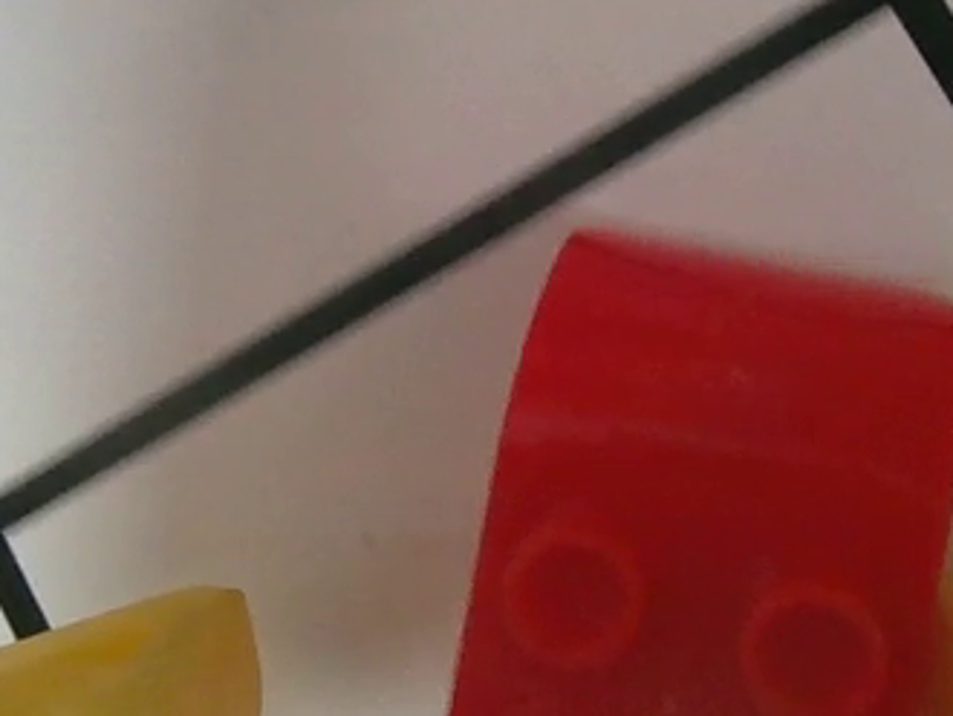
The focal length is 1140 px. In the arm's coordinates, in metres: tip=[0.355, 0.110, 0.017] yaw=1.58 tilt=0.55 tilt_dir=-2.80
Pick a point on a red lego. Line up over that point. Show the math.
Red lego: pixel (706, 596)
Where the gripper would land: (570, 646)
Error right in the image ≈ 0.012 m
Error up in the image ≈ 0.008 m
Image right, in the arm's axes = (cos(yaw), sin(yaw)) = (cos(1.58), sin(1.58)) = (-0.009, 1.000)
Image up, in the arm's axes = (-sin(yaw), cos(yaw)) = (-1.000, -0.009)
Move = error right · image right + error up · image up = 0.012 · (-0.009, 1.000) + 0.008 · (-1.000, -0.009) = (-0.008, 0.012) m
Goal = tip + move = (0.355, 0.110) + (-0.008, 0.012) = (0.347, 0.122) m
Distance to move = √((-0.008)² + 0.012²) = 0.014 m
Lined up already (within 0.02 m)? 0.014 < 0.02, so yes
